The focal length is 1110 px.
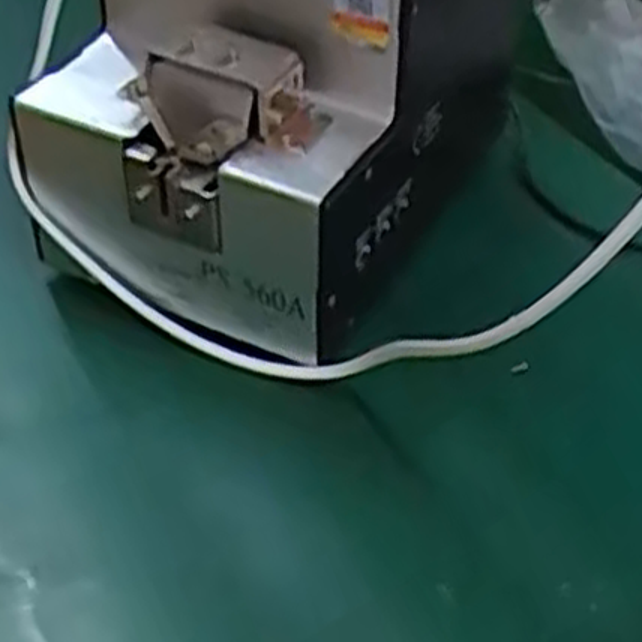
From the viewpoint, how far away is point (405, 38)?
36.6cm

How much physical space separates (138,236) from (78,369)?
5.5 centimetres

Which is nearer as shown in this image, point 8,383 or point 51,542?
point 51,542

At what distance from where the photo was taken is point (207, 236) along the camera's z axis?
1.240ft

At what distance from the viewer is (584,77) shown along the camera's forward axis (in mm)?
512

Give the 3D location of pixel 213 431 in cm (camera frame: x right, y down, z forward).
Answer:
(-3.6, 3.8, 38.3)

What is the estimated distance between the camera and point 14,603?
1.090ft

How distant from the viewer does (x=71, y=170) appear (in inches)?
15.19

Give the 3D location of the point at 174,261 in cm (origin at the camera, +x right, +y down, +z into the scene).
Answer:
(-5.0, -2.1, 38.9)

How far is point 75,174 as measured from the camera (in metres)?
0.39

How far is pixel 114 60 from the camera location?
1.380 feet

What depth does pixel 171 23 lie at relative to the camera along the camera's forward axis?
1.358 feet

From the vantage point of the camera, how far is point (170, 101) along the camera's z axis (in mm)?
365

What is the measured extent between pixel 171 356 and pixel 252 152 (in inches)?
3.37

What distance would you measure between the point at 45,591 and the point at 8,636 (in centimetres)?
1.7

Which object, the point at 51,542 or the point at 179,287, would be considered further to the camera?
the point at 179,287

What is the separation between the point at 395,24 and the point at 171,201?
94mm

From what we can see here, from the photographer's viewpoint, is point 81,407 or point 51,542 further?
point 81,407

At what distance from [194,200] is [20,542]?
121 mm

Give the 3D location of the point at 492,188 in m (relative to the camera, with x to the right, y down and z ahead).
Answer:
(0.078, -0.061, 0.501)

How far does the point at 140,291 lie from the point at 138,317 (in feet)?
0.04
